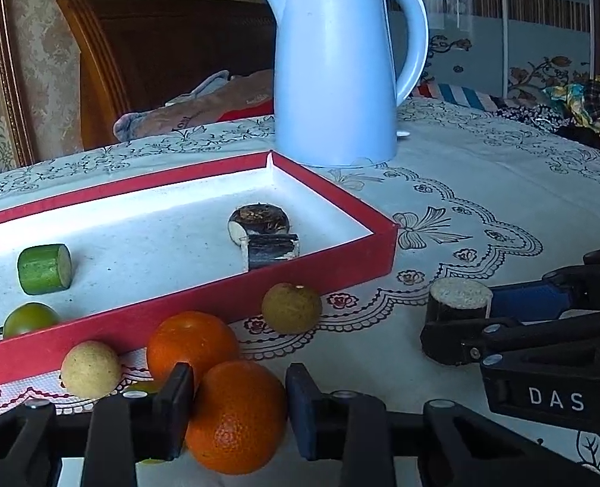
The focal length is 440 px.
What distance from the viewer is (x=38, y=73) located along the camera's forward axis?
1.012 m

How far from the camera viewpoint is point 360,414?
9.3 centimetres

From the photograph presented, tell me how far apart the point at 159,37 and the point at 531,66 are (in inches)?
116.84

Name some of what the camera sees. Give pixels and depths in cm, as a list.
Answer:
- orange [237, 418]: 12.7 cm
- red tray [123, 329]: 20.7 cm
- table [511, 205]: 39.4 cm

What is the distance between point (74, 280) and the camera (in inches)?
11.25

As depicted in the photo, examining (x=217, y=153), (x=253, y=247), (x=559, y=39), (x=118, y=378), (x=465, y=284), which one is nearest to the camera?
(x=118, y=378)

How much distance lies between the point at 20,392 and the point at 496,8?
12.570 feet

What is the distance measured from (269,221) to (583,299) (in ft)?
0.674

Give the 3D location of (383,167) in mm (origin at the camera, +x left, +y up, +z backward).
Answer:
(-96, 85, -495)

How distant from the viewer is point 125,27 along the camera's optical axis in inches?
47.52

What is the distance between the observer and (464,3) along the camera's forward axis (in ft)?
10.066

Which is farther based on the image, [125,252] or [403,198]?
[403,198]

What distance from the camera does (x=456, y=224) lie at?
0.350 m

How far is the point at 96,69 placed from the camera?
1094 millimetres

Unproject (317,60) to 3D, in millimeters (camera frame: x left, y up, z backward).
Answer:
(-23, 199, -458)

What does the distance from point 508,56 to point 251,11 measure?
85.74 inches

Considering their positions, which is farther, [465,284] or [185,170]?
[185,170]

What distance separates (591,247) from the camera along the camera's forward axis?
324 mm
